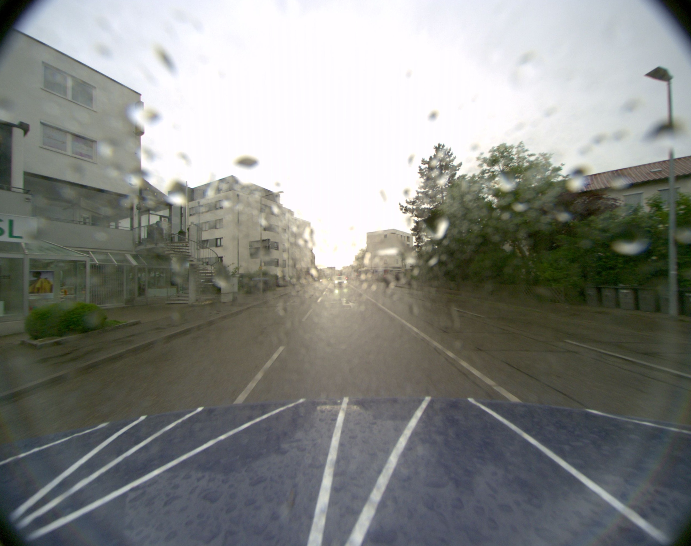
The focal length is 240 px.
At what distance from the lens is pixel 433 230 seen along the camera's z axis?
25.3m

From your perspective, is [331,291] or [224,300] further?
[331,291]

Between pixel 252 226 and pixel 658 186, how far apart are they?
4334 centimetres

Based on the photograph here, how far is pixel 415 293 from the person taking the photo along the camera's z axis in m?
21.5

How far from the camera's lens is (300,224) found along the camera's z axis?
70.8 m

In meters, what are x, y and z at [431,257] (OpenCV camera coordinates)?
(8.83, -1.85, 25.30)

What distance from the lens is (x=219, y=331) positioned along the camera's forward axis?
25.7 ft

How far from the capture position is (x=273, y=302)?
1578 cm

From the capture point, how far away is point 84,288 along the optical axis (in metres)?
8.60

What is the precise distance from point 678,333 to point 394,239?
7269 centimetres

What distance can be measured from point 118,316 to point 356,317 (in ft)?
35.0

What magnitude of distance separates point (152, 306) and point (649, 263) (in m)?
24.6

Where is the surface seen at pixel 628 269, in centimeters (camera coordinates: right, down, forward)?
(1186, -26, 1023)

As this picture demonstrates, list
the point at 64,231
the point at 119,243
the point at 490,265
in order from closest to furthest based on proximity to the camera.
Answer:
the point at 64,231 → the point at 119,243 → the point at 490,265

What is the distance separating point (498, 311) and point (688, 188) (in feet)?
75.6

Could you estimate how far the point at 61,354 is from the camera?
5414 mm

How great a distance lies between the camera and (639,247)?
9.58 meters

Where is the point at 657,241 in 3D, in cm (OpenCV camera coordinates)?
(1242, -135, 969)

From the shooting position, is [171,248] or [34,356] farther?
[171,248]

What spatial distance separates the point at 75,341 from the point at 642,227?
62.5ft

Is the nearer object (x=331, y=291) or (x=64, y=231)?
(x=64, y=231)

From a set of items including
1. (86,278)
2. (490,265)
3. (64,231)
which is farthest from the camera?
(490,265)

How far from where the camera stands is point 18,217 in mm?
8030
